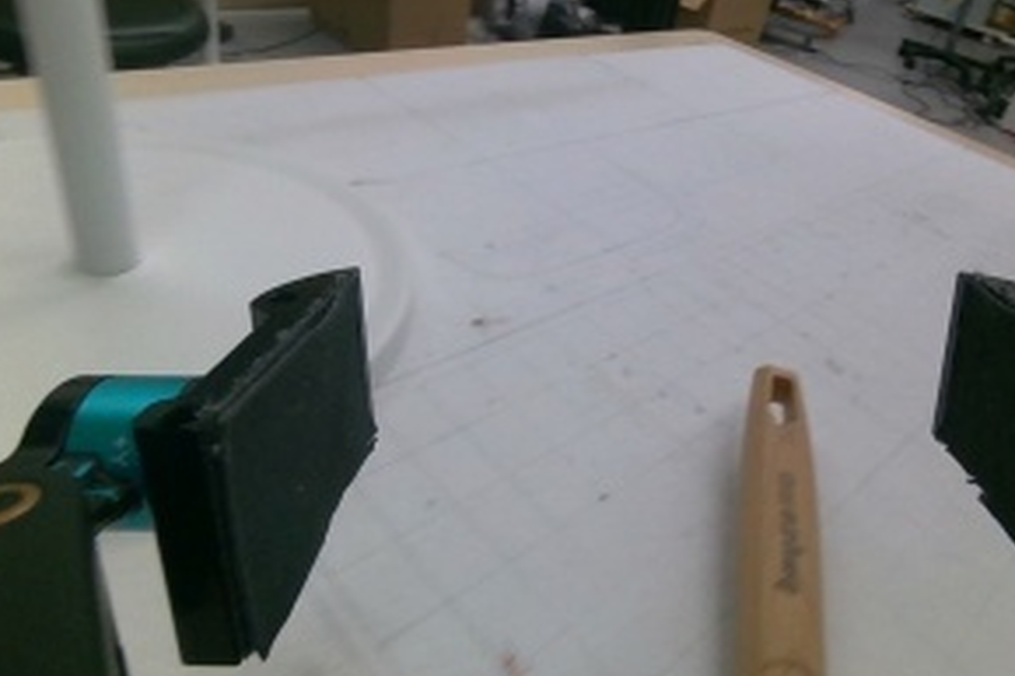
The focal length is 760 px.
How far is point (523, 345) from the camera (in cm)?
28.8
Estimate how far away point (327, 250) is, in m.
0.298
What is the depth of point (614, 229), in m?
0.378
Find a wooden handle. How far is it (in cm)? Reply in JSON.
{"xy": [778, 646], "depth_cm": 18.0}
